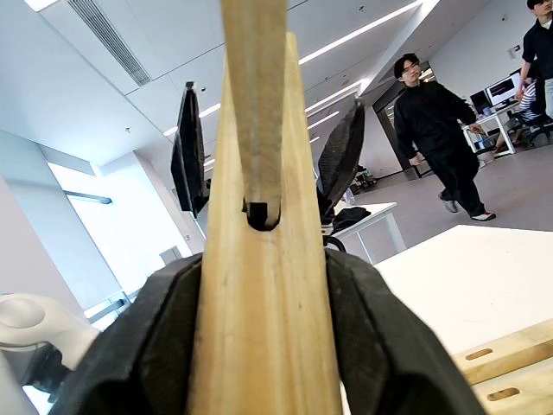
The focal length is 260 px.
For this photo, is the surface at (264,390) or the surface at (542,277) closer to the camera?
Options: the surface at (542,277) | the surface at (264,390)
the surface at (264,390)
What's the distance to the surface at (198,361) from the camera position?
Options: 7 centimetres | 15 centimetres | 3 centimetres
7 centimetres
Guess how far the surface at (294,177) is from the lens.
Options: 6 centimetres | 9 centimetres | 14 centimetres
9 centimetres
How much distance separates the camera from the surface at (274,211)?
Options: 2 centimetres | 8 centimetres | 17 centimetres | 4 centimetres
8 centimetres
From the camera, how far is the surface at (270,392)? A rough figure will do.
7 centimetres
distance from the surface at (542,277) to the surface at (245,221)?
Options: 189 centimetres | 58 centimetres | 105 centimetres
58 centimetres
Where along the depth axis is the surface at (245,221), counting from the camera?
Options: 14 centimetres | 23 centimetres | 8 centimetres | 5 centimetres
8 centimetres
